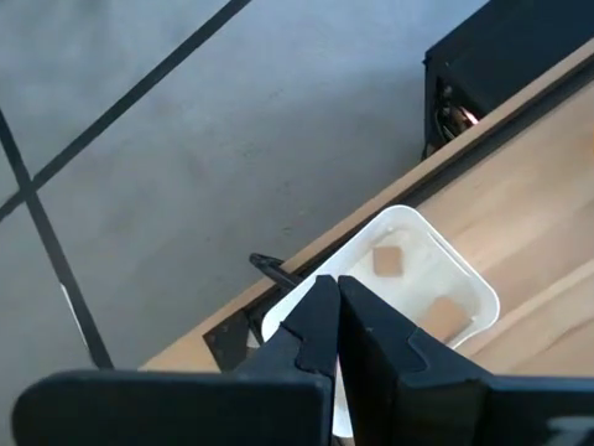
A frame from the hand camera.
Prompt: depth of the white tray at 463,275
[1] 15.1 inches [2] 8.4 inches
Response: 1

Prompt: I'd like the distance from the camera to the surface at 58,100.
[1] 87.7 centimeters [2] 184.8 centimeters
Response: 2

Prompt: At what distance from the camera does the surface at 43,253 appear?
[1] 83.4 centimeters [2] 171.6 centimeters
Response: 2

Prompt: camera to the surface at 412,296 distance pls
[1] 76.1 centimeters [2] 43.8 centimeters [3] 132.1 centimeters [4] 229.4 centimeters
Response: 2

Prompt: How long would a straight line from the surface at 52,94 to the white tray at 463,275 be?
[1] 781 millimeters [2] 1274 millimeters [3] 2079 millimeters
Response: 3

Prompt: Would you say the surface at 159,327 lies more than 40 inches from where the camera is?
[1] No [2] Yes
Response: 2

